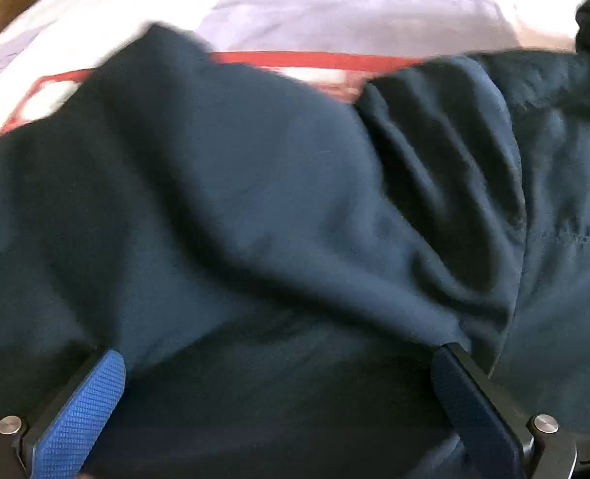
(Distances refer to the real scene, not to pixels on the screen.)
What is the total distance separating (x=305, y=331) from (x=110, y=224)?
94 millimetres

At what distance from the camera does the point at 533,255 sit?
121mm

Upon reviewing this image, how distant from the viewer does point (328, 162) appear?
12.7cm

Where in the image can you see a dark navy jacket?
(279, 211)

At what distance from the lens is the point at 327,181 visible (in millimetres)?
125

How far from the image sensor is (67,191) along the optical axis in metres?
0.118

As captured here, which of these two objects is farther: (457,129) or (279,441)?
(457,129)

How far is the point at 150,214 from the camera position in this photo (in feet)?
0.377

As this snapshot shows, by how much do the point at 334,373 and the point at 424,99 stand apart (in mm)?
144

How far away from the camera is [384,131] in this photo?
0.141 metres

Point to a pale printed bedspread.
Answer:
(328,1)

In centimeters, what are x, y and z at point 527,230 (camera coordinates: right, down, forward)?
(12.5, -0.3, 12.8)

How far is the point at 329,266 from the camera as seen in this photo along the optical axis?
0.117m

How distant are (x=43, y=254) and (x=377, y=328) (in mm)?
162

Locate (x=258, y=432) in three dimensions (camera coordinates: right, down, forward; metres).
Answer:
(-0.012, 0.073, 0.097)

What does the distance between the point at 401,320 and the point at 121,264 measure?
0.383ft

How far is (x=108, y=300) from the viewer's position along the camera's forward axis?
0.109m

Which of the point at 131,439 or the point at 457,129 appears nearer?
the point at 131,439
